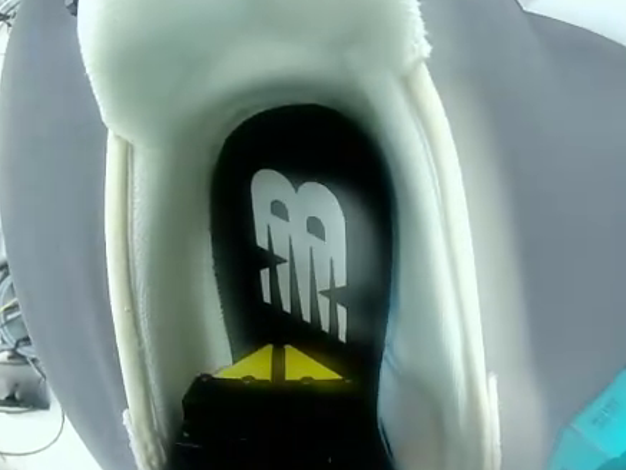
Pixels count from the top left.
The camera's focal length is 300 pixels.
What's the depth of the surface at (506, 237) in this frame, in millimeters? It's roughly 146 mm from the lens.
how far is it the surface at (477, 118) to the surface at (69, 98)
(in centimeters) Best guess: 23.1 cm.
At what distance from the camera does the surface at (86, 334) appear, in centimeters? The camera is 12.7 cm from the surface at (86, 334).
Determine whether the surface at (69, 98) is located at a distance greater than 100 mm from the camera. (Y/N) Y
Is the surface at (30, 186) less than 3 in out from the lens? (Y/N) N
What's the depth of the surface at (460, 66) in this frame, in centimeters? Depth: 13.8 cm.
